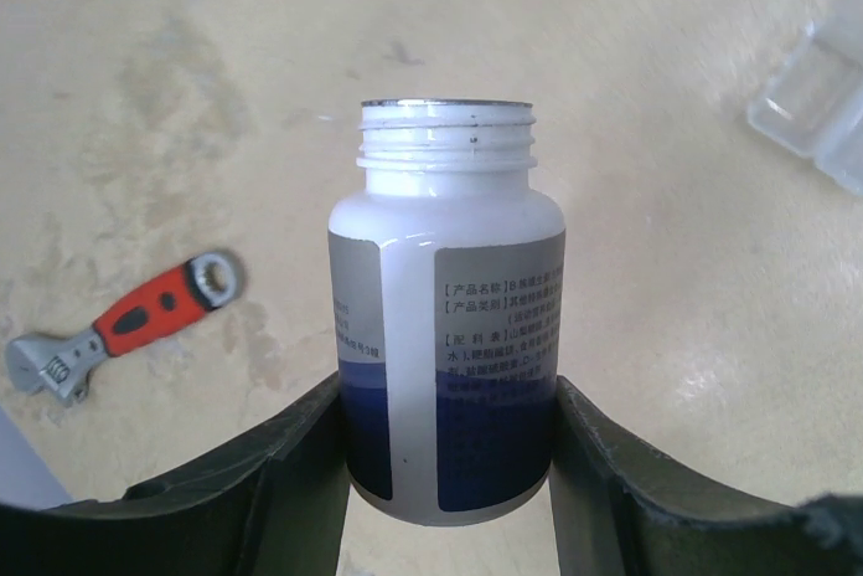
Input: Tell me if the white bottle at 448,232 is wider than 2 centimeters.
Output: yes
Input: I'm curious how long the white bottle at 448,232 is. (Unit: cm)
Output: 8.4 centimeters
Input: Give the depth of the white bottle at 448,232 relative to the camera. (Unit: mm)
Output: 95 millimeters
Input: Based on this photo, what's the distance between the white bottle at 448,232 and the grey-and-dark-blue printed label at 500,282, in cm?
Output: 1.3 centimeters
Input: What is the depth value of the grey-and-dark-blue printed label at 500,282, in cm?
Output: 9.8 centimeters
